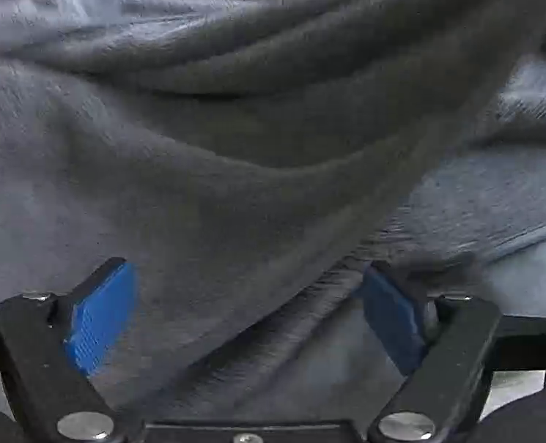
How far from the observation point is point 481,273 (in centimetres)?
22.7

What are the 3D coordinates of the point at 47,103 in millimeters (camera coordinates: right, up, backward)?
(-115, 58, -256)

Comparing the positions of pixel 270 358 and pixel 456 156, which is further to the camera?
pixel 456 156

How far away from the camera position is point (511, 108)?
27.0cm

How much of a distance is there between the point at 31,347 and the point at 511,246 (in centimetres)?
20.5

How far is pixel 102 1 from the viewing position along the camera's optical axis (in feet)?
1.316

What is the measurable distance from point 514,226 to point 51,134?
8.89 inches

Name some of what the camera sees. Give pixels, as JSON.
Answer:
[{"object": "grey fleece", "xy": [234, 108]}]

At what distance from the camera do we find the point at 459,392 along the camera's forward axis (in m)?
0.071

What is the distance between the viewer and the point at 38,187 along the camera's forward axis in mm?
250

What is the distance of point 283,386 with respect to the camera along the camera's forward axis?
0.711ft

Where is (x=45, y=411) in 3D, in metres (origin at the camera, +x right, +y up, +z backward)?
(-0.029, -0.026, -0.065)

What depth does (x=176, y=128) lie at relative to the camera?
27.4 centimetres

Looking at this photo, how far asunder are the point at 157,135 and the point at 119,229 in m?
0.051

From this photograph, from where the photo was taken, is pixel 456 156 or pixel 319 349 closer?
pixel 319 349

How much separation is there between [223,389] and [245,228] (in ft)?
0.243

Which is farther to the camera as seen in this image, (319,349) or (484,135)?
(484,135)

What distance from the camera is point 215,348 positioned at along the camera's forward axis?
227mm
